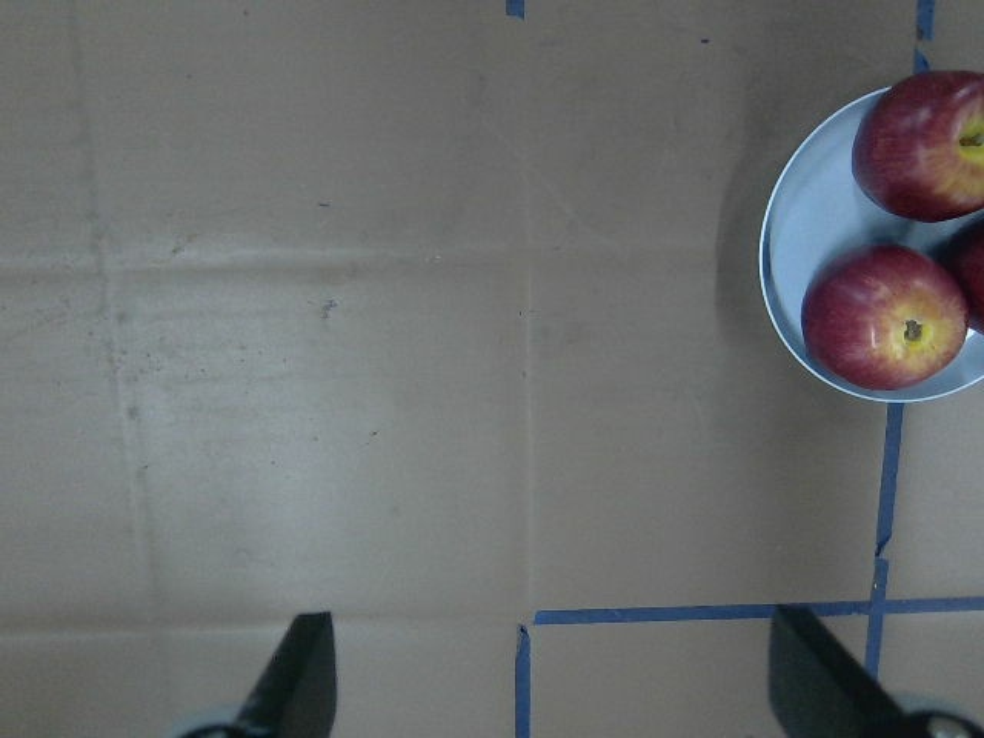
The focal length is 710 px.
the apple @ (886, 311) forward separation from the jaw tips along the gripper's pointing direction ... 22.1 cm.
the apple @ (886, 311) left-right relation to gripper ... Right.
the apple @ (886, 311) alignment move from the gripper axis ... Right by 19.0 cm, then up by 6.7 cm.
